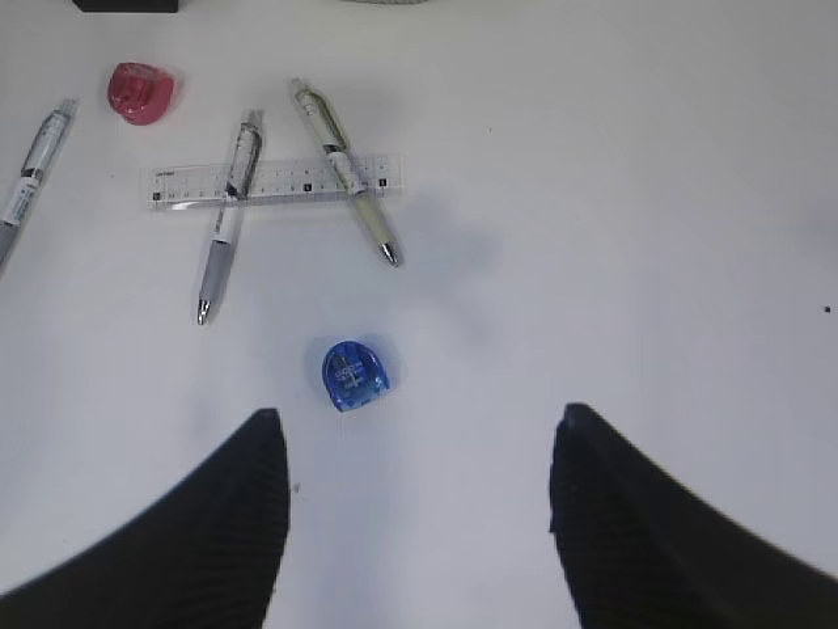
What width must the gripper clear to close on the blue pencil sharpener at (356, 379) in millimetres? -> 36
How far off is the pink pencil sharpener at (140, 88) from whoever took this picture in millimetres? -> 434
